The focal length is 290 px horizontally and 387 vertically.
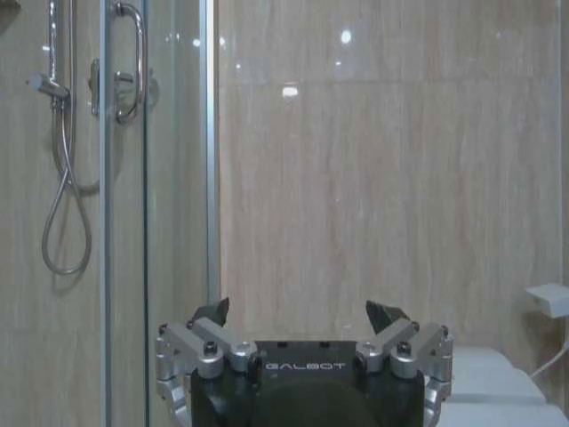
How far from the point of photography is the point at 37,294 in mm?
986

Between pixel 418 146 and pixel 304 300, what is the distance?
1.705 ft

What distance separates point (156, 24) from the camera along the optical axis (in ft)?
2.185

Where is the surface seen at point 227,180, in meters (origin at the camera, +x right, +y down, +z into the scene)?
(-0.198, -0.095, 0.964)

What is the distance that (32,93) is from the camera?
100.9 centimetres

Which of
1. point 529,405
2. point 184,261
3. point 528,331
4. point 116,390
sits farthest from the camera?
point 528,331

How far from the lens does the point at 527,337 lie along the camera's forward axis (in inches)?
35.53

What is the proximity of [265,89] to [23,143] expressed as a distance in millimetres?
852

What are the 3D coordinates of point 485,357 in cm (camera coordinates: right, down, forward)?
(52.7, 27.5, 76.2)

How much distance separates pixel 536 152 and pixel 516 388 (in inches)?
23.03

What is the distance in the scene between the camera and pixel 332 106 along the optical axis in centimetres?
93.5

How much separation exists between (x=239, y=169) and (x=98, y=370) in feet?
2.228

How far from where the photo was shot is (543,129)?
90.6 cm

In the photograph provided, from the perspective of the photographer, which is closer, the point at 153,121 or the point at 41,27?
the point at 153,121

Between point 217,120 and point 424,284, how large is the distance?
774 mm

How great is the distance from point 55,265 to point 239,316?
0.644 m

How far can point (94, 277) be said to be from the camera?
97.2cm

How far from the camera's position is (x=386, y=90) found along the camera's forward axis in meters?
0.927

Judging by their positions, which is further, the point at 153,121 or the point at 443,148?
the point at 443,148

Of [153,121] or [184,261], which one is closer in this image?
[153,121]

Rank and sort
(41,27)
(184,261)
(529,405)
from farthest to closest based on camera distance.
(41,27), (184,261), (529,405)

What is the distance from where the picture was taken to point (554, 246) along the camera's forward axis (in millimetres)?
908

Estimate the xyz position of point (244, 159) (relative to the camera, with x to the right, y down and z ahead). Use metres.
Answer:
(-0.141, -0.145, 0.958)
